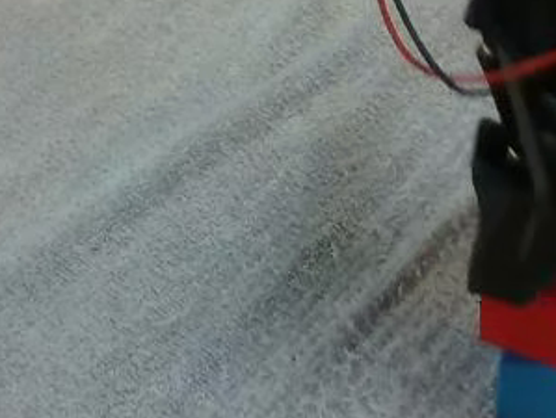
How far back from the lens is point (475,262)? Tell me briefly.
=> Roughly 35.6 centimetres from the viewpoint.
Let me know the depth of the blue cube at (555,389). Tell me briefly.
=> 41.0 centimetres.
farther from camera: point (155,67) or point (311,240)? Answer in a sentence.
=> That's point (155,67).
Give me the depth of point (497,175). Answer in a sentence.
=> That's 33.3 centimetres.
